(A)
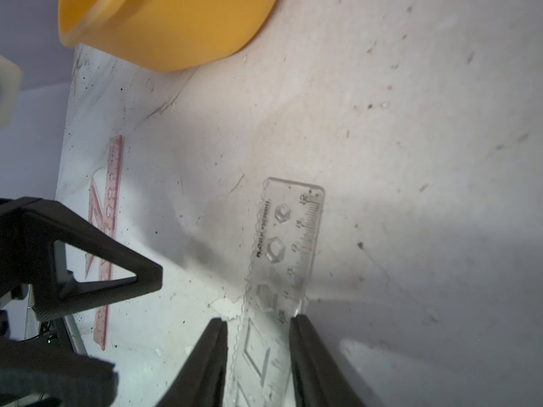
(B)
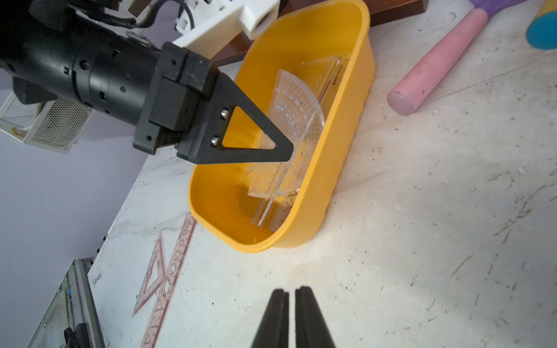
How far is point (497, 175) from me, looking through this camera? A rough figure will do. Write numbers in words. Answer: fifteen centimetres
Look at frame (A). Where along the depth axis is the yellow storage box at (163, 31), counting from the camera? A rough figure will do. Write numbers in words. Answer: ten centimetres
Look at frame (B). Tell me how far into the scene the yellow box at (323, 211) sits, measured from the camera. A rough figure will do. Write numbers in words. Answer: twenty-one centimetres
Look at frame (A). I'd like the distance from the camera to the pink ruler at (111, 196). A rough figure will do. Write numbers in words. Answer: twenty-four centimetres
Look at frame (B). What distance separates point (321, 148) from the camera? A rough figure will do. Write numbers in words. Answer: eighteen centimetres
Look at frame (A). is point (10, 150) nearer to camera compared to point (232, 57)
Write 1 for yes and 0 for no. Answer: 0
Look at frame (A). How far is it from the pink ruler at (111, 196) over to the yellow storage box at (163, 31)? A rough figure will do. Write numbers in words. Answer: twenty centimetres
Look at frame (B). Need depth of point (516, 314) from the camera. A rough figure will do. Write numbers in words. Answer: thirteen centimetres
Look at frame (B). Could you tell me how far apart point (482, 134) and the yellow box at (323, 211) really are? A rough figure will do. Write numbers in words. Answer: fourteen centimetres
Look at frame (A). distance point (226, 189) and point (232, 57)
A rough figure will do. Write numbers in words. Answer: seven centimetres
